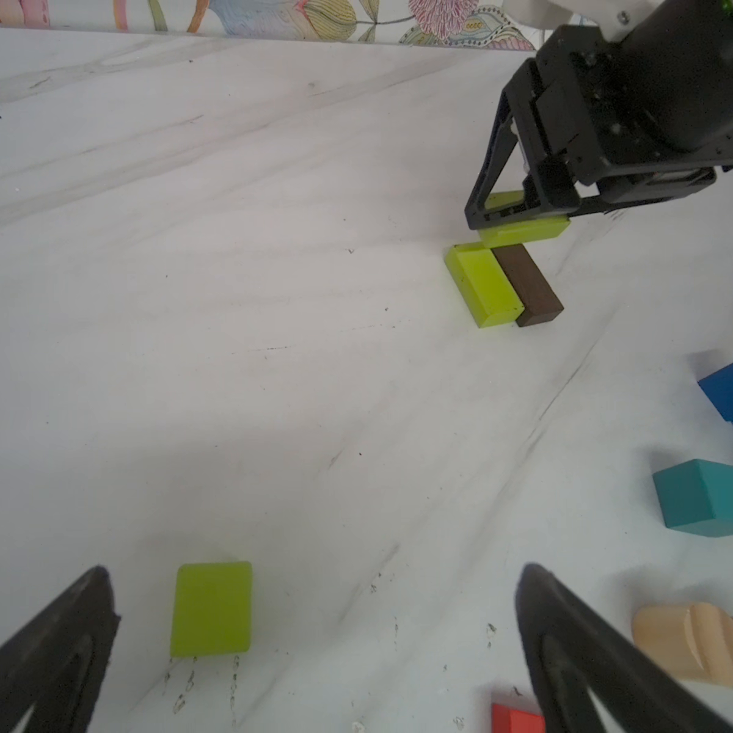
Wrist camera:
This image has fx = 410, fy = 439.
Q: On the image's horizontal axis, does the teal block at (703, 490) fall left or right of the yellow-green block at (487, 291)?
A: right
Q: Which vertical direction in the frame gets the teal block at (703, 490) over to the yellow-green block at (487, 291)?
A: up
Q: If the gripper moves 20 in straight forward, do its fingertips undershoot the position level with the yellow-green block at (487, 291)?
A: No.
